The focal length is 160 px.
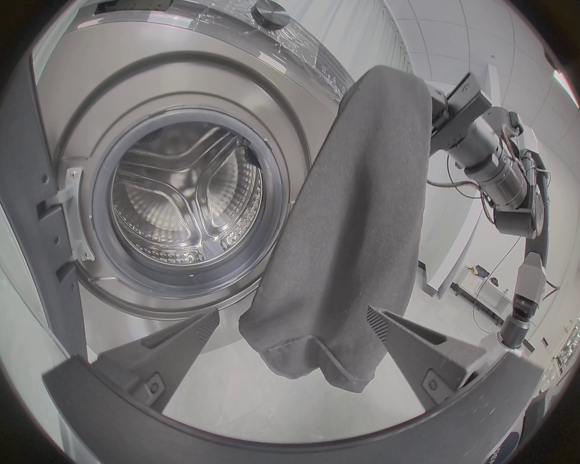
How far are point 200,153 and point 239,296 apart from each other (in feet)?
1.385

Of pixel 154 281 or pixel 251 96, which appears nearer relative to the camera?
pixel 251 96

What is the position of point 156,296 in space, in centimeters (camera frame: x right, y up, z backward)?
(-24.6, -12.0, -22.3)

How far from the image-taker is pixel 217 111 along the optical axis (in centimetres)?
16.3

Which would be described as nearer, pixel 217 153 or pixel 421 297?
pixel 217 153

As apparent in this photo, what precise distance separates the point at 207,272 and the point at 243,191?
356 mm

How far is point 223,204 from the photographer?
54.8cm

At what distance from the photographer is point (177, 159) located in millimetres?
367

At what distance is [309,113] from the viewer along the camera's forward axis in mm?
240

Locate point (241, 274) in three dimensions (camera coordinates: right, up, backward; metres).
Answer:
(-0.107, -0.094, -0.333)

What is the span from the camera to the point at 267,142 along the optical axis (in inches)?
9.03

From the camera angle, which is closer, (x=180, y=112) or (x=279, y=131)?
(x=180, y=112)

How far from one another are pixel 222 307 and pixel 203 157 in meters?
0.426

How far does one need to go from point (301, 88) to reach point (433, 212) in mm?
2428

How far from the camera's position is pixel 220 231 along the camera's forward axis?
57.9 centimetres

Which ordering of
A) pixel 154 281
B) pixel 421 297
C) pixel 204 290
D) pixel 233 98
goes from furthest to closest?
pixel 421 297 > pixel 204 290 > pixel 154 281 > pixel 233 98

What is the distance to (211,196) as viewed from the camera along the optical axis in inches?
19.61

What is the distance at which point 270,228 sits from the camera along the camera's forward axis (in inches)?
13.08

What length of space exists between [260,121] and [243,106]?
36 millimetres

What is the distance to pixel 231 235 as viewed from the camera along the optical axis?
581mm

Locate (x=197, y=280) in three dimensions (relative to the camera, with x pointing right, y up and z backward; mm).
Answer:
(-193, -102, -293)

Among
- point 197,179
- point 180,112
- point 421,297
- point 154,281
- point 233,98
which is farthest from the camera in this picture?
point 421,297

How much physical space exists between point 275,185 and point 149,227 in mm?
423
